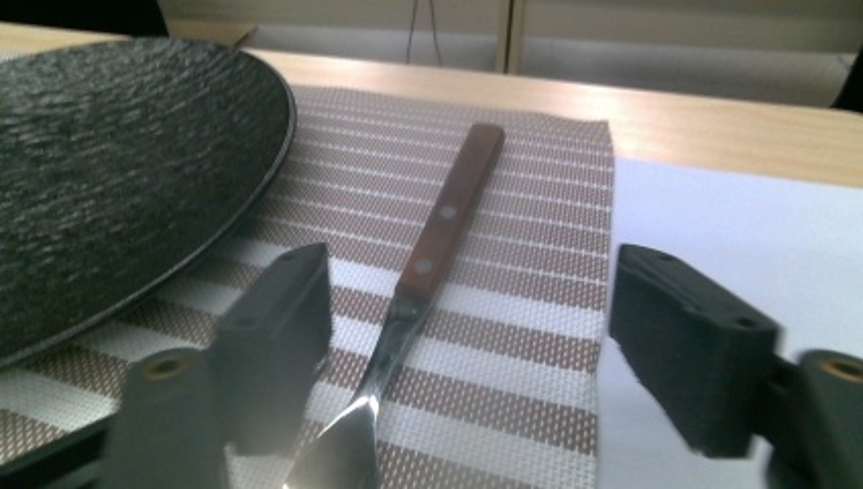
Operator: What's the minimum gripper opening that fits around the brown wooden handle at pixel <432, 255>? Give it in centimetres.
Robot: roughly 1.4cm
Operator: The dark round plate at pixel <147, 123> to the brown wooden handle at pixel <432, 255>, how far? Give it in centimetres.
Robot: roughly 16.0cm
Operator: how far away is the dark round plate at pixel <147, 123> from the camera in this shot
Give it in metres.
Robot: roughly 0.210m
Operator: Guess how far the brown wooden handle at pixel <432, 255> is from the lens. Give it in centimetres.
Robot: roughly 15.2cm
